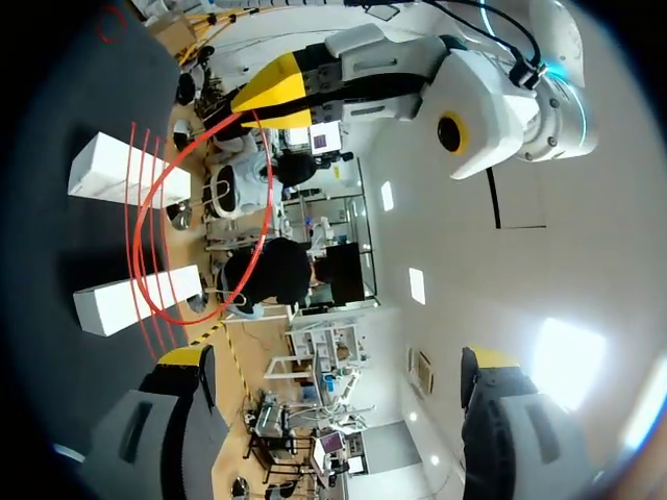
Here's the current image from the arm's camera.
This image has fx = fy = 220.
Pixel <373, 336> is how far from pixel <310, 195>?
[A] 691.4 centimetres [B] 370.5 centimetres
B
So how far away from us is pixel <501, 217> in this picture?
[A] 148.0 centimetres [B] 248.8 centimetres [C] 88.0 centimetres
A
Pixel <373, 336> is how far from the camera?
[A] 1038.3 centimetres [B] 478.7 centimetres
B
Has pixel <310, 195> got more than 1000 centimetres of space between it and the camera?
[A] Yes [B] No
B
